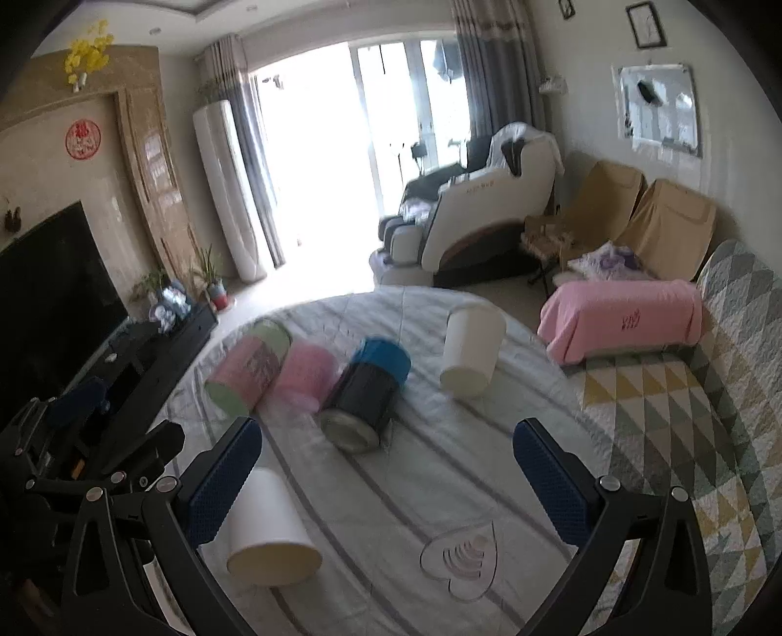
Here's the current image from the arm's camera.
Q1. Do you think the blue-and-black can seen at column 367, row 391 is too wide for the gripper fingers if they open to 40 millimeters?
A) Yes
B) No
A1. A)

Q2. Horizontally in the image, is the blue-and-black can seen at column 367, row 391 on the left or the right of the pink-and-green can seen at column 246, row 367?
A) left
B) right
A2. B)

